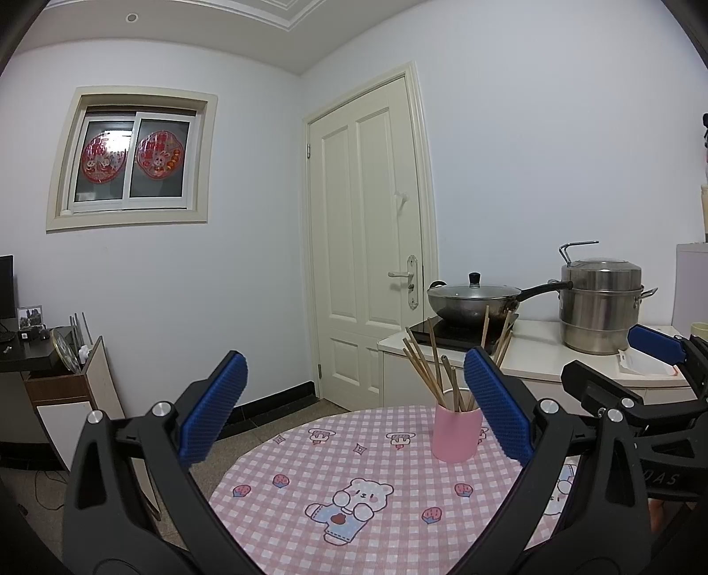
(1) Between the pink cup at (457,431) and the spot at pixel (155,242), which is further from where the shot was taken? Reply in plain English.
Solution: The spot at pixel (155,242).
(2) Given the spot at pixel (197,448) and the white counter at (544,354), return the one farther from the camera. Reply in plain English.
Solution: The white counter at (544,354) is more distant.
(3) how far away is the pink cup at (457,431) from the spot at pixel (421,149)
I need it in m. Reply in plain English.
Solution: About 1.174 metres.
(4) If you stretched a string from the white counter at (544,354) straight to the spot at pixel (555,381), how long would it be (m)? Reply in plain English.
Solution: My estimate is 0.138 metres.
